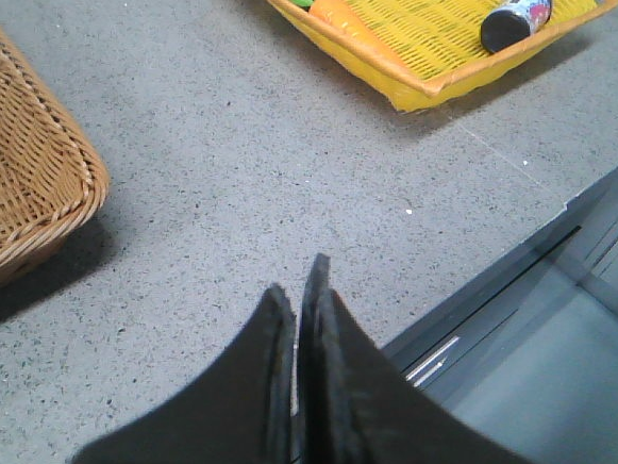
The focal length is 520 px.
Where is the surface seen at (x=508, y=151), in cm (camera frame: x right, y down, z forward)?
(16.7, -6.7, 43.5)

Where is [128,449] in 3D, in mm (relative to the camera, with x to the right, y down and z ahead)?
(-20, 24, 59)

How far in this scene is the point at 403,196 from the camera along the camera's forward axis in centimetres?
39.5

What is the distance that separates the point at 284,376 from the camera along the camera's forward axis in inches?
3.53

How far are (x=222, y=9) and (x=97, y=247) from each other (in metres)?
0.32

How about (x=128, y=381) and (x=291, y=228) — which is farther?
(x=291, y=228)

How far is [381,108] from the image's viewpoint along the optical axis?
1.500 feet

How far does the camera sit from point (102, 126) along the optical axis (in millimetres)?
419

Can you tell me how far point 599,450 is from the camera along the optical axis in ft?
3.82

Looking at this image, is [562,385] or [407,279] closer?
[407,279]

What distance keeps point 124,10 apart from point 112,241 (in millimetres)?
298

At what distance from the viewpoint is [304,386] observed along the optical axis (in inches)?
3.95

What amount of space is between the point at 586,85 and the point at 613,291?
1.01 metres

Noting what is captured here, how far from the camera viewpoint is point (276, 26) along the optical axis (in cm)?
52.6

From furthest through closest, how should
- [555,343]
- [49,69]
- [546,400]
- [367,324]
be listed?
[555,343] → [546,400] → [49,69] → [367,324]

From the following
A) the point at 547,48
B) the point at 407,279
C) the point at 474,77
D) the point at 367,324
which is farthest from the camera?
the point at 547,48

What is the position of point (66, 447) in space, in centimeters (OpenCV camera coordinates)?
(-12.3, 10.9, 27.2)

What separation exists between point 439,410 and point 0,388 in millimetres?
288

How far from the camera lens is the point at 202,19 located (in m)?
0.53

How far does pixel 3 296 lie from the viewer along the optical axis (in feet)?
1.05

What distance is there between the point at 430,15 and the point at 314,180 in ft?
0.90

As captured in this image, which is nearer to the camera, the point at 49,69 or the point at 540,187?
the point at 540,187

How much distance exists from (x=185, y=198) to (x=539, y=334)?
46.93 inches
